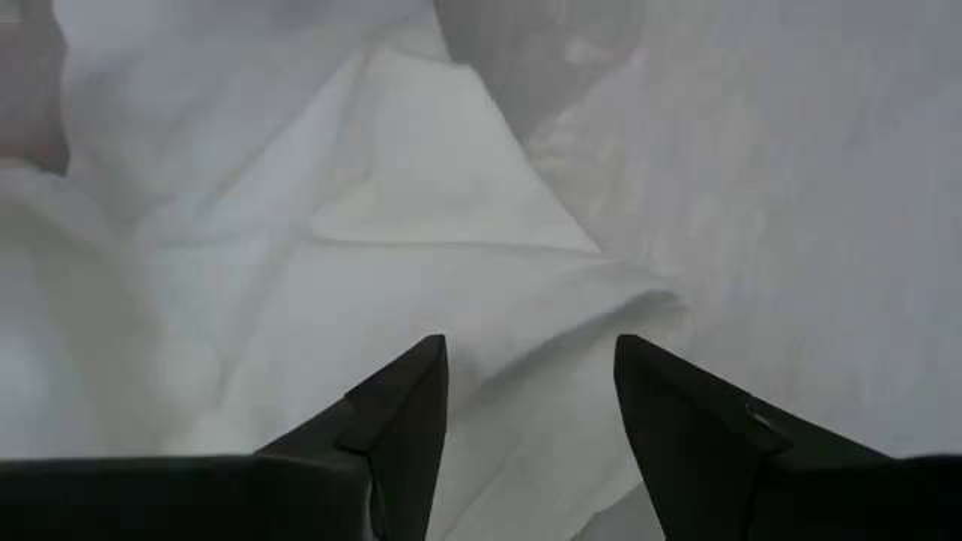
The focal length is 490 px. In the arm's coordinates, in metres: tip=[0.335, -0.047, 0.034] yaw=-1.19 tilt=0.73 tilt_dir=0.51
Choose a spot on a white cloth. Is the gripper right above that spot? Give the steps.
White cloth: at (302, 215)
Going straight down, the gripper lands at: (534, 389)
Gap right in the picture: about -0.082 m
Gap up in the picture: about 0.062 m
Picture right, in the arm's axes = (cos(yaw), sin(yaw)) = (cos(-1.19), sin(-1.19)) = (0.372, -0.928)
Picture up, in the arm's axes = (-sin(yaw), cos(yaw)) = (0.928, 0.372)
Move = gap right * picture right + gap up * picture up = -0.082 * (0.372, -0.928) + 0.062 * (0.928, 0.372) = (0.027, 0.099) m
Target = tip + move = (0.335, -0.047) + (0.027, 0.099) = (0.362, 0.052) m
Length of the move = sqrt(0.027^2 + 0.099^2) = 0.103 m
Lined up (within 0.02 m)? 0.103 >= 0.02, so no
